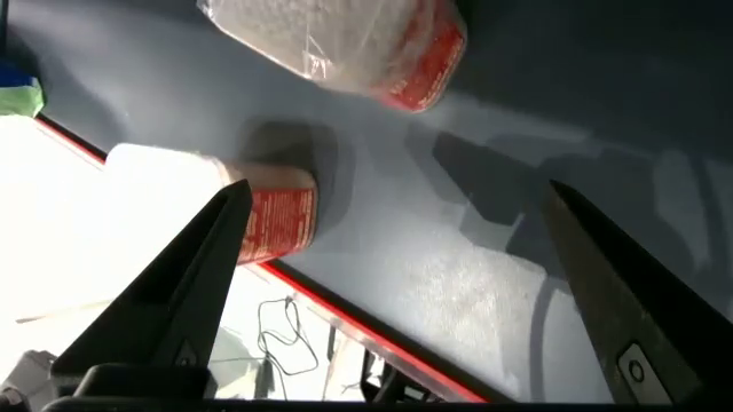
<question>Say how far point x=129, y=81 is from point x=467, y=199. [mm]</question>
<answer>approximately 297 millimetres</answer>
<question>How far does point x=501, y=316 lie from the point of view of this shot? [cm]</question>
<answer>approximately 19.4 centimetres</answer>
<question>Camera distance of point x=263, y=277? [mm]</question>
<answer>approximately 259 millimetres</answer>
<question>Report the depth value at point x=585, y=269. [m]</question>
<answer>approximately 0.097 metres</answer>
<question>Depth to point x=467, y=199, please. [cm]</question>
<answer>approximately 19.8 centimetres</answer>
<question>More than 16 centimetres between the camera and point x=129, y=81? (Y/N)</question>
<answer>Y</answer>
